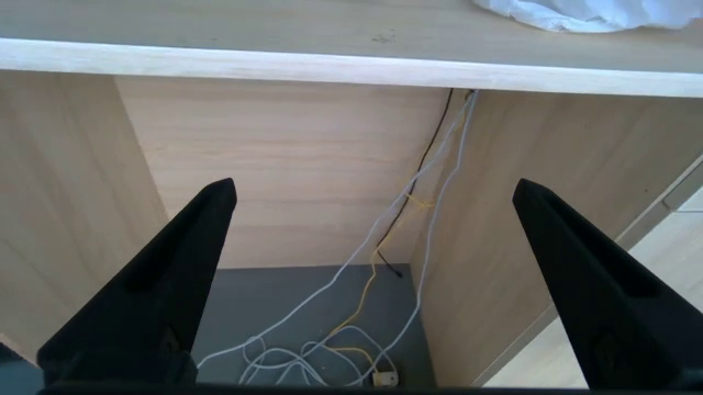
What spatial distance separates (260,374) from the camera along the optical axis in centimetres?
106.9

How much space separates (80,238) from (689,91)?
0.855 meters

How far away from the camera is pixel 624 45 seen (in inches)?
11.44

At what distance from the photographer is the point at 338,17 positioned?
0.276 meters

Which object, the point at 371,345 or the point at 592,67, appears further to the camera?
the point at 371,345

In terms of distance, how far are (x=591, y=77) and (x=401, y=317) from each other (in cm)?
106.8

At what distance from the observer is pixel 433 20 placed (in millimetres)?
293

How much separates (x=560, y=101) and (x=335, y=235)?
2.630ft

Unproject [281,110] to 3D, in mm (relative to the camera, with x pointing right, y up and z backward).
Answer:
(-159, 226, -851)

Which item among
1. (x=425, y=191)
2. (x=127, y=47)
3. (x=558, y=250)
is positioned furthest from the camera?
(x=425, y=191)

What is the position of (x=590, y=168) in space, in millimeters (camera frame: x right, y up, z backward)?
(342, 53, -502)

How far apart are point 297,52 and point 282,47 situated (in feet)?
0.035

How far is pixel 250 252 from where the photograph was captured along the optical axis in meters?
1.243

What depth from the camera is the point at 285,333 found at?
3.768ft

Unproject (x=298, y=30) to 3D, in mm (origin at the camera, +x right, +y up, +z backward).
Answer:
(-36, 125, -254)

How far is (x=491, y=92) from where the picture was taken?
75.5cm

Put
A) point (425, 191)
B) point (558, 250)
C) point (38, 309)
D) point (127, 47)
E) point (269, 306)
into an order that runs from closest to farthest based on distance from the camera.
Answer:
1. point (558, 250)
2. point (127, 47)
3. point (38, 309)
4. point (425, 191)
5. point (269, 306)

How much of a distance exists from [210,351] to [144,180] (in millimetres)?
555

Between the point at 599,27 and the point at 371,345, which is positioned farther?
the point at 371,345

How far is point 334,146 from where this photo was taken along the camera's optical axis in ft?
3.091

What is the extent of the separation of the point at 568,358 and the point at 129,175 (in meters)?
1.035

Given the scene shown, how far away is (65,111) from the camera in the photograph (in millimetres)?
598

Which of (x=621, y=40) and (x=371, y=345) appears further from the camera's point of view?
(x=371, y=345)
